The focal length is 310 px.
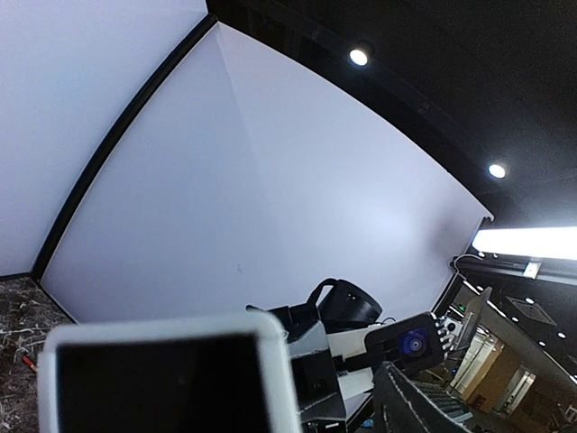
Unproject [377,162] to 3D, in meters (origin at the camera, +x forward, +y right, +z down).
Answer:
(0.781, 0.254, -0.144)

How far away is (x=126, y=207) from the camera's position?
76.9 centimetres

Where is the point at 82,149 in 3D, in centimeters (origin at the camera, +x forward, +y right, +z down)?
(69.1, -52.6, -18.1)

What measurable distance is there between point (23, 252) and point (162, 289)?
426 millimetres

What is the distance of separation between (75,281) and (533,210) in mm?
3722

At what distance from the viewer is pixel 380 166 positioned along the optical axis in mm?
780

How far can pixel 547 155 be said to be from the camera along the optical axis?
194.5 cm

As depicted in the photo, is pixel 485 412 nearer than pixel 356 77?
No

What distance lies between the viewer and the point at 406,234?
2.540 ft

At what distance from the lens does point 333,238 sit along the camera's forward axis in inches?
30.42

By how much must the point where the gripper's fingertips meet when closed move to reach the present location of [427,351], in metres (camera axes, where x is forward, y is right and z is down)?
(0.078, 0.092, 0.032)

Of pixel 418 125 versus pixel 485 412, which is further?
pixel 485 412

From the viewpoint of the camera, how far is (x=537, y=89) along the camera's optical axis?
1.604 metres

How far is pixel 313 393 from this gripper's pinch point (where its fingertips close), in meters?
0.102

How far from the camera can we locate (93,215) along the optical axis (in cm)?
76.6

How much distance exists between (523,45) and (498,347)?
5577 millimetres

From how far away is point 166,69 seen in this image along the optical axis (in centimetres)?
77.4

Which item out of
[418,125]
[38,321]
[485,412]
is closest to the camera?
[38,321]

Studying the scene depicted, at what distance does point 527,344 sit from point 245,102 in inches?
273.82

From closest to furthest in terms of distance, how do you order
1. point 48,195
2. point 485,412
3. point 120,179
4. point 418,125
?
point 48,195 → point 120,179 → point 418,125 → point 485,412

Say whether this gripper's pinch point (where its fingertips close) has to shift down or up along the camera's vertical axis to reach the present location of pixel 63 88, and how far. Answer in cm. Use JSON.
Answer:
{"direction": "up", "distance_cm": 32.8}

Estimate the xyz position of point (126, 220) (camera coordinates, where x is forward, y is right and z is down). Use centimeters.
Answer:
(76.7, -41.7, 0.8)

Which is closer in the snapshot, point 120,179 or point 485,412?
point 120,179

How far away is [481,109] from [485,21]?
2.751 ft

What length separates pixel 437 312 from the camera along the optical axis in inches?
29.69

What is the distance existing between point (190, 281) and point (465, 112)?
2675 millimetres

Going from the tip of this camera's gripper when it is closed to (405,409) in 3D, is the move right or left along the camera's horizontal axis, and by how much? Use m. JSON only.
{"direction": "right", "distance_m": 0.029}
